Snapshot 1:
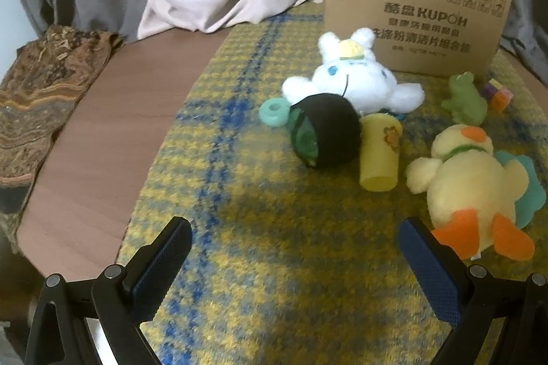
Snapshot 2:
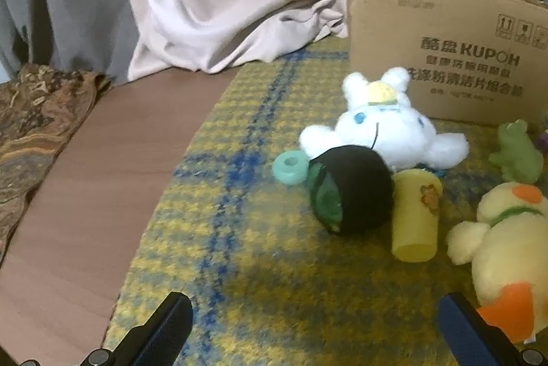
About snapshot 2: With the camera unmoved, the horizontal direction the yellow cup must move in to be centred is left.
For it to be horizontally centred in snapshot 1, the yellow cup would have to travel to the left.
